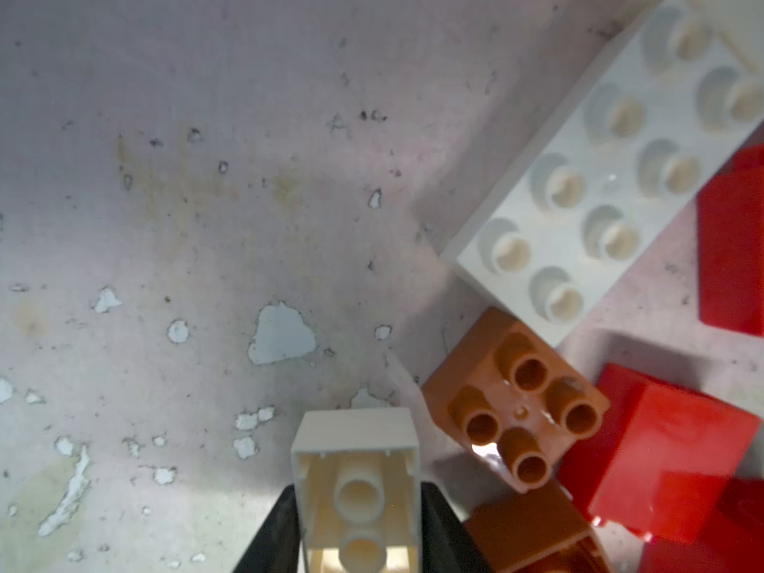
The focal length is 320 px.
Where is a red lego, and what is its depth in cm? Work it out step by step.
Position in the image: (645, 476)
Edges: (622, 525), (685, 388)
Size in the image = √((685 − 622)² + (525 − 388)²) = 151 px
Actual size ≈ 3.8 cm
Depth = focal length × actual size ÷ size in the image = 320 × 3.8 ÷ 151 = 8.1 cm
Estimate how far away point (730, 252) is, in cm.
7.7
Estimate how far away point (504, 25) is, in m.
0.079
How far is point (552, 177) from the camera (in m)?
0.069
